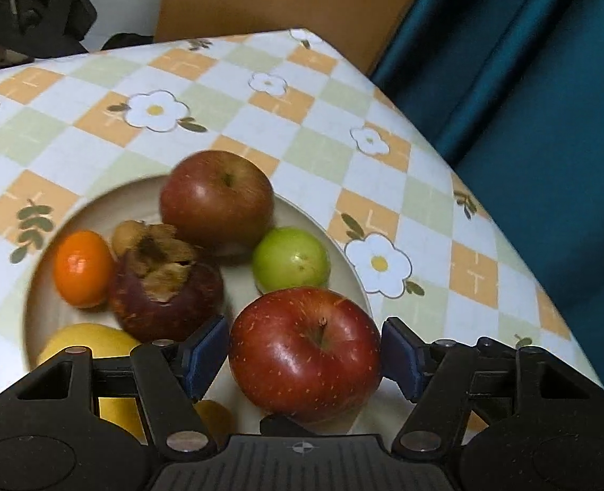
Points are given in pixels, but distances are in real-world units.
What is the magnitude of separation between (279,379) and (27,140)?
0.25 metres

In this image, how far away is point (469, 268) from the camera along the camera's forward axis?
320 mm

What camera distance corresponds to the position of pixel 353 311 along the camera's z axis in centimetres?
14.9

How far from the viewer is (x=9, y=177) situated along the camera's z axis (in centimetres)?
21.8

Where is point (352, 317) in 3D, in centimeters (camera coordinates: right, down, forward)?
(1.9, 2.7, 14.7)

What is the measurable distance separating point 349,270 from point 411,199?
13.4cm

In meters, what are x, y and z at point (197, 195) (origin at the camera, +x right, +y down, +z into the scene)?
(-0.052, -0.025, 0.195)

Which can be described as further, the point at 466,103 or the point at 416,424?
the point at 466,103

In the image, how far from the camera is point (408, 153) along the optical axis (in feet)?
1.24

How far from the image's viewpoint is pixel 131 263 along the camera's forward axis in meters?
0.16

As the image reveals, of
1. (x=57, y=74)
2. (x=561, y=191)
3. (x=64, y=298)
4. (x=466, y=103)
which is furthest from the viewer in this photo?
(x=466, y=103)

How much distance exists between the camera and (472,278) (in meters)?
0.31

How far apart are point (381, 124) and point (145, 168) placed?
0.24 meters

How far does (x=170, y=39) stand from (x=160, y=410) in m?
0.52

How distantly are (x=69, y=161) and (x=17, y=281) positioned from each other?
9.7 cm

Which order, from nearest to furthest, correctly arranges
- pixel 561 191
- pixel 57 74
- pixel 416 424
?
1. pixel 416 424
2. pixel 57 74
3. pixel 561 191

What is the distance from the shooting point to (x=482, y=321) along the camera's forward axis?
0.29m

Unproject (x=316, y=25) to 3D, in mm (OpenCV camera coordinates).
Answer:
(18, -283, 461)

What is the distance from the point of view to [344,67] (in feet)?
1.44

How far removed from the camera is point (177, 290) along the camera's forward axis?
0.16m

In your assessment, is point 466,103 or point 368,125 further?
point 466,103

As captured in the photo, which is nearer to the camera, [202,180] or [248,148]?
[202,180]

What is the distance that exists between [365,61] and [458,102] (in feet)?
0.46
